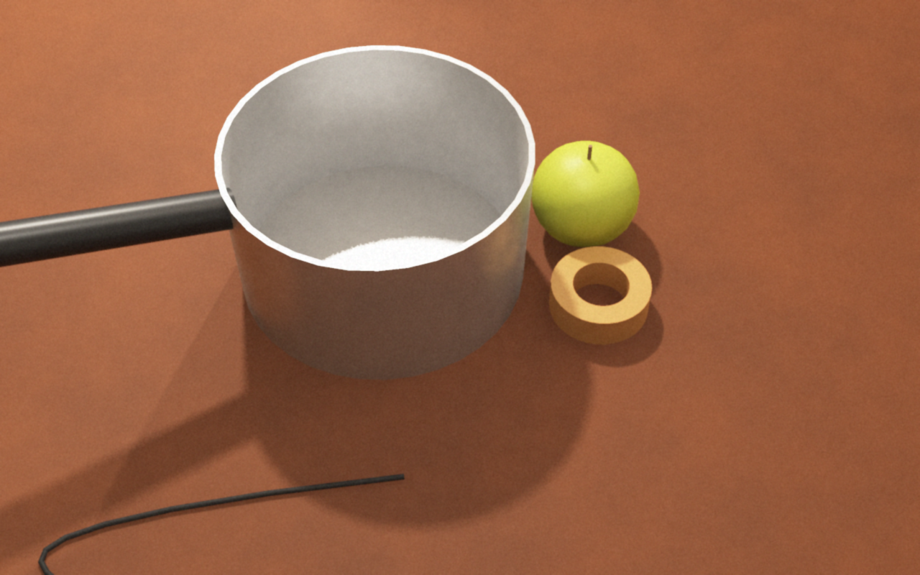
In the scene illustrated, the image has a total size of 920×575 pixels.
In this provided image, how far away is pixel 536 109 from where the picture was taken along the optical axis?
85.1cm

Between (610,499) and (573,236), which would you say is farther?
(573,236)

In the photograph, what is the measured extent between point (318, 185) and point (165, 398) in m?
0.17

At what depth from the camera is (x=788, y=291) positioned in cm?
75.2

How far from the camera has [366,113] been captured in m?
0.78

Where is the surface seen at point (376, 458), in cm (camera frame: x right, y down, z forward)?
(-4.3, 8.9, 67.9)

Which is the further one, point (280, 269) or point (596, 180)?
point (596, 180)

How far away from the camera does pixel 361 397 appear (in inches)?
27.71

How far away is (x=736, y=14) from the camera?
3.001 feet

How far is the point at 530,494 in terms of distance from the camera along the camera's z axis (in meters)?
0.67

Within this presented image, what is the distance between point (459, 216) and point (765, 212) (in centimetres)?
18.7

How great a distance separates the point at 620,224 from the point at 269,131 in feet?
0.69

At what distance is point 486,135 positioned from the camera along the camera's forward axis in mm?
756

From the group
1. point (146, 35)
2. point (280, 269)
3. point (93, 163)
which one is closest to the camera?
point (280, 269)

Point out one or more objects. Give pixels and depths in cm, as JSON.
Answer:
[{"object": "pot", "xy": [351, 198], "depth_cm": 79.3}]

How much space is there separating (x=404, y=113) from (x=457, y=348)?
0.16 metres

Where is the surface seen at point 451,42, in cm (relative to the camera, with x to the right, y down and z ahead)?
(-0.6, -16.9, 89.5)

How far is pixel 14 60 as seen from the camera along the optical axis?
2.891 feet
